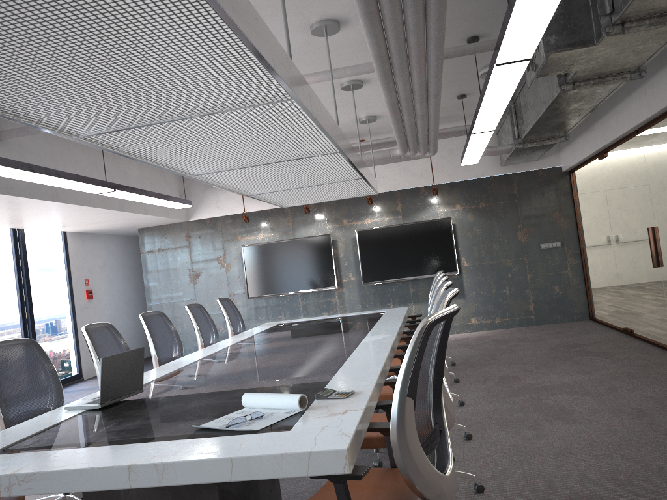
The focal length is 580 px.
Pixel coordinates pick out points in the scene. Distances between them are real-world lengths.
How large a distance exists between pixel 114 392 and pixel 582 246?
8014mm

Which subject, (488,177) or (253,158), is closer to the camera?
(253,158)

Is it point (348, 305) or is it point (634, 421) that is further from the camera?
point (348, 305)

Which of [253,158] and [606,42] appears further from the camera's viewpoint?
[253,158]

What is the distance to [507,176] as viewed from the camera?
376 inches

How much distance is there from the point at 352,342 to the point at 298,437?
250cm

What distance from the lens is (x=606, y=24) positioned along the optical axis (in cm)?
371

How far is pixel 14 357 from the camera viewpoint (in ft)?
12.1

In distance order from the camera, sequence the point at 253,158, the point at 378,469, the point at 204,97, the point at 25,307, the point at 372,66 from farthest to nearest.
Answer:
the point at 25,307, the point at 372,66, the point at 253,158, the point at 204,97, the point at 378,469

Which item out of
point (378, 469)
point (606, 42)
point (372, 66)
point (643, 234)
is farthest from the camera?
point (643, 234)

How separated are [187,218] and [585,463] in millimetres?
8320

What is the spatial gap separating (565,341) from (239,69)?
6478mm

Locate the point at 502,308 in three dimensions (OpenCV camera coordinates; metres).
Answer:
(2.80, 0.96, 9.55)

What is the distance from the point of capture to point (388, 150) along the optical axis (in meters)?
8.11

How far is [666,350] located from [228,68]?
5.83 meters

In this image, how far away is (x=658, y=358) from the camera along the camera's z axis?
236 inches

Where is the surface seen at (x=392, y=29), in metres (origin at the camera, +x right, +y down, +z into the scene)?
(0.37, -1.39, 3.63)

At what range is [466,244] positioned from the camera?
31.7 ft

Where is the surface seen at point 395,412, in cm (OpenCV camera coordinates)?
(21, 56, 200)

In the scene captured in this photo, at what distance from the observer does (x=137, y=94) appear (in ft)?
9.15

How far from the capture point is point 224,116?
3350mm

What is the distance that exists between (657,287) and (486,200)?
3615 mm

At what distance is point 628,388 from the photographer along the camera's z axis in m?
5.01
